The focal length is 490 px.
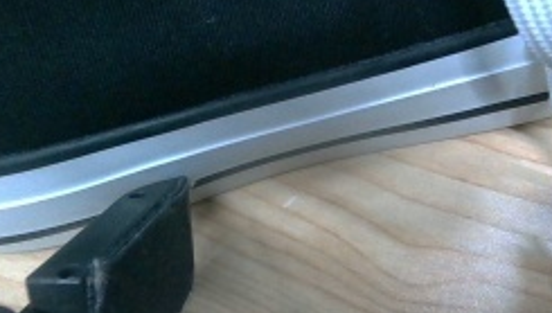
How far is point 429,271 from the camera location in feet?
0.326

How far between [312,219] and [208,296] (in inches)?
1.08

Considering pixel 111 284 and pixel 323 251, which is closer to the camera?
pixel 111 284

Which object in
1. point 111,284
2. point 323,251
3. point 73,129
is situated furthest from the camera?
point 323,251

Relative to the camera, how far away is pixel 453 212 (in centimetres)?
10.5

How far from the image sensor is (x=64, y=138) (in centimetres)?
8.4

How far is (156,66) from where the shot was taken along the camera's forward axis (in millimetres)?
82

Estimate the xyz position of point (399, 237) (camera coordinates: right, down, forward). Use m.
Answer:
(0.027, 0.018, 0.104)

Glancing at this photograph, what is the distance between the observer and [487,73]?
3.72 inches

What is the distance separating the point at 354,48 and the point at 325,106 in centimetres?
1.2

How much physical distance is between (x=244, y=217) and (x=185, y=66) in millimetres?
41

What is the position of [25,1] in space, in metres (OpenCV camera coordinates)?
(-0.035, -0.022, 0.074)

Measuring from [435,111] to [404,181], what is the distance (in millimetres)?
19

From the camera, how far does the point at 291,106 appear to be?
9.0 centimetres

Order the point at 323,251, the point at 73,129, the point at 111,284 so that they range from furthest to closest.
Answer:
the point at 323,251 > the point at 73,129 > the point at 111,284

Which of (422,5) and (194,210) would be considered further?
(194,210)

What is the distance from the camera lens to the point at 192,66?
0.273 feet

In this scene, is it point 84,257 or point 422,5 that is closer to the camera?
point 84,257

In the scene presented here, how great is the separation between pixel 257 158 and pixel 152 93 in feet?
0.088

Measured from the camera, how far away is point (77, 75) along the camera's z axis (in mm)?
80

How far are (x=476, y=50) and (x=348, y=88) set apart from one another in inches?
1.03

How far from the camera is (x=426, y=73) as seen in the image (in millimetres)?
92

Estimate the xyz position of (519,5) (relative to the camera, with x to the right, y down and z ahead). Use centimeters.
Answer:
(3.6, -2.3, 7.0)
